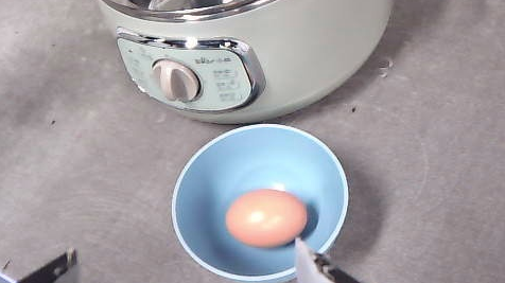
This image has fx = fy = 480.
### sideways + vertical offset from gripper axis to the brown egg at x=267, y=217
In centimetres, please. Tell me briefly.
Move the gripper 5.4 centimetres right and 8.0 centimetres down.

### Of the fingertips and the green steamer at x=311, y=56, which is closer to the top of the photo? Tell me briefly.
The green steamer at x=311, y=56 is closer to the top edge than the fingertips.

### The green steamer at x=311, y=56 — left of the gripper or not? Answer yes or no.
no

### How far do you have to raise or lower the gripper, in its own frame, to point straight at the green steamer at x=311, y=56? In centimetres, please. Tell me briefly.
Go 2.3 centimetres up.

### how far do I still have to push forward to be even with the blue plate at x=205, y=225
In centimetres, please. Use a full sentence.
The approach-axis offset between the TCP and the blue plate at x=205, y=225 is 20.4 centimetres.

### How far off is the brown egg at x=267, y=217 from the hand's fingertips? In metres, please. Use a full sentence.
The distance separating the brown egg at x=267, y=217 from the fingertips is 0.208 metres.

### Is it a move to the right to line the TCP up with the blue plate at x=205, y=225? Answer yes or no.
yes

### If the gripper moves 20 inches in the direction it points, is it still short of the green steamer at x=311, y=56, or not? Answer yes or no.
no

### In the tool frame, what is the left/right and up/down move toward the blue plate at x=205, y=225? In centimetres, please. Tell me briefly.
Move 1.1 centimetres right and 9.6 centimetres down.

